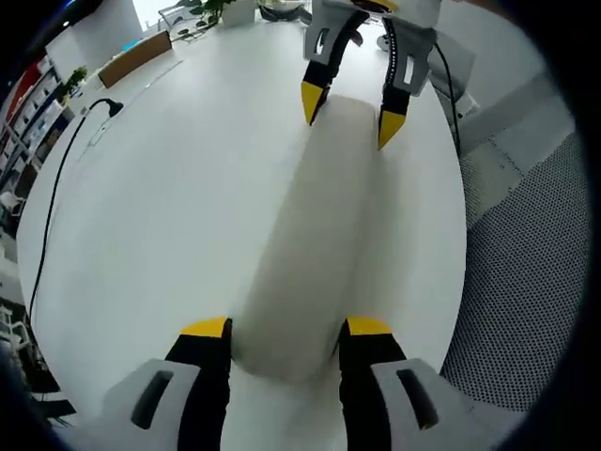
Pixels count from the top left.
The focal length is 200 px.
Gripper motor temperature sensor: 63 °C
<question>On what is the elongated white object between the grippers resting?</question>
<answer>On a white table.</answer>
<question>From the camera's viewpoint, is the point at 226,119 closer in than the point at 194,173? Answer yes or no.</question>
<answer>No</answer>
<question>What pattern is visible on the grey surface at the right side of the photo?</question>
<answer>A fine, dotted mesh pattern.</answer>
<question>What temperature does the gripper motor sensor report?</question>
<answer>The gripper motor sensor reports a temperature of 63 °C.</answer>
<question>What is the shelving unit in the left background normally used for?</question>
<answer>It is normally used for storing and organising items.</answer>
